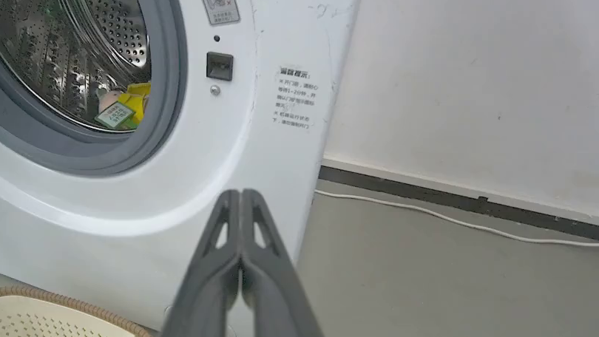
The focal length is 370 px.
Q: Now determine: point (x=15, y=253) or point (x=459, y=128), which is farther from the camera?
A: point (x=459, y=128)
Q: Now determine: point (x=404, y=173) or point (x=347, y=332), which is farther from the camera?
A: point (x=404, y=173)
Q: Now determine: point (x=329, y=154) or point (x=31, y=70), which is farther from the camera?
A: point (x=329, y=154)
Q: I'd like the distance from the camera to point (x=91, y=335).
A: about 0.435 metres
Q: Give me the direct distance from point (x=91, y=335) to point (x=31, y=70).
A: about 0.379 metres
